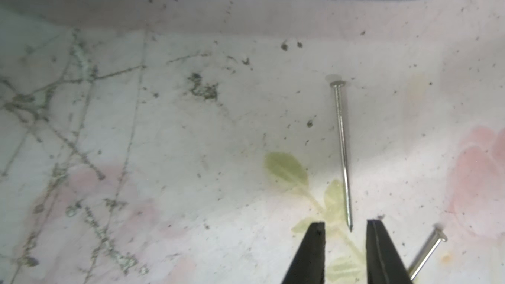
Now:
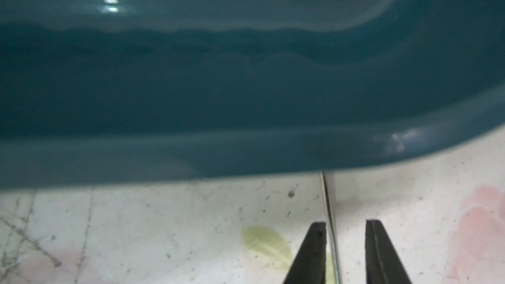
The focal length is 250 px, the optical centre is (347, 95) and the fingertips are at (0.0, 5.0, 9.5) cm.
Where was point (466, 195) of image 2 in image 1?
[464, 134]
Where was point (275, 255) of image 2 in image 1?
[293, 181]
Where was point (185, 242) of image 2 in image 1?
[214, 164]
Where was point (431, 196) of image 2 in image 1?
[433, 133]
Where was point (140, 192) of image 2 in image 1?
[177, 114]
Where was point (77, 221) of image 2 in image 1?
[121, 138]
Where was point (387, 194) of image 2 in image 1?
[393, 129]
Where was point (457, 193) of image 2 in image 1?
[456, 132]
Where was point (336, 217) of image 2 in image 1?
[348, 148]
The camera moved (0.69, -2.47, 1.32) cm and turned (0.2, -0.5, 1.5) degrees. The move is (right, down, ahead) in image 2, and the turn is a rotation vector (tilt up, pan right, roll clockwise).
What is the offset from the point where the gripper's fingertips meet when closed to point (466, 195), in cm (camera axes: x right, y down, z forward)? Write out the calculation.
Match in image 1: (464, 134)
Lens distortion: small
Corrected for the turn = (464, 134) rotated by (-0.2, 0.5, -1.5) degrees = (468, 132)
Parallax in y = 132 − 195 = -63 px
Pixels from centre = 132 − 95 = 37 px
Depth = (focal length × move down − pixels from centre × move ahead) / parallax = (250 × (-2.47) − 37 × 1.32) / (-63) = (-617.5 − 48.84) / (-63) = -666.34 / (-63) = 10.6 cm
Right of the camera ≈ 5.1 cm
Down from the camera ≈ 4.0 cm
From the fingertips = (right, down, depth) − fingertips = (5.1, 4.0, 10.6) − (0.0, 5.0, 9.5) = (5.1, -1.0, 1.1) cm
Would closing now pinch that exact spot? no
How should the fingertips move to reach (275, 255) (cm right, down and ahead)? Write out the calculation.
Match in image 1: (293, 181)
Lens distortion: small
Corrected for the turn = (293, 181) rotated by (-0.2, 0.5, -1.5) degrees = (297, 183)
Parallax in y = 183 − 255 = -72 px
Pixels from centre = 183 − 95 = 88 px
Depth = (focal length × move down − pixels from centre × move ahead) / parallax = (250 × (-2.47) − 88 × 1.32) / (-72) = (-617.5 − 116.16) / (-72) = -733.66 / (-72) = 10.2 cm
Right of the camera ≈ -2.9 cm
Down from the camera ≈ 6.1 cm
From the fingertips = (right, down, depth) − fingertips = (-2.9, 6.1, 10.2) − (0.0, 5.0, 9.5) = (-2.9, 1.1, 0.7) cm
Would closing now pinch that exact spot? maybe
